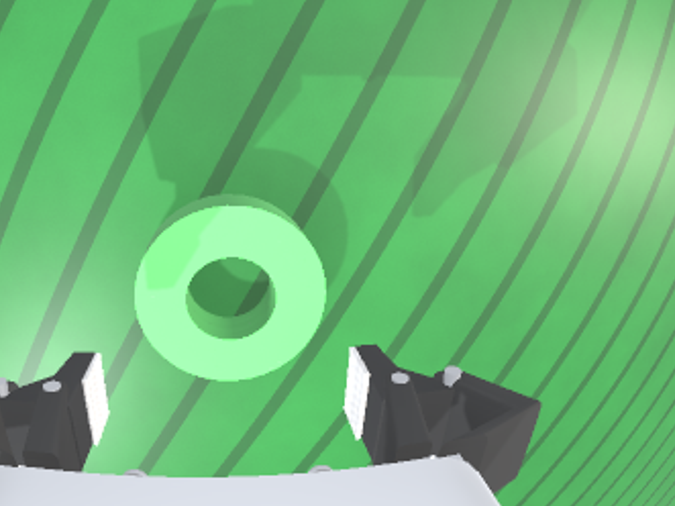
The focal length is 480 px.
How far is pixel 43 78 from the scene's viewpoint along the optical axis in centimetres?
13.8

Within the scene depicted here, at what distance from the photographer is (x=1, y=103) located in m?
0.14

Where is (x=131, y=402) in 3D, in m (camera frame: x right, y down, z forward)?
(-0.086, 0.068, 0.188)

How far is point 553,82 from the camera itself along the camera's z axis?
0.635 feet

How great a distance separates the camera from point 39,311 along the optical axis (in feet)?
0.54

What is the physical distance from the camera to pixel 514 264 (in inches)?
8.48

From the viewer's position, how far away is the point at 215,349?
0.552 ft

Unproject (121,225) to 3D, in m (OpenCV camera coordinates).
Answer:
(-0.079, -0.010, 0.163)

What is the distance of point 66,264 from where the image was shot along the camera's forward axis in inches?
6.37

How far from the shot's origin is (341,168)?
0.587ft

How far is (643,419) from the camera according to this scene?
0.30 m

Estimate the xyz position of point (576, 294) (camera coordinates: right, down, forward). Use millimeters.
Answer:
(128, 23, 234)

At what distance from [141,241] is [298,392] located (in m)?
0.10

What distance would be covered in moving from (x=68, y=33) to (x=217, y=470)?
20.3 centimetres
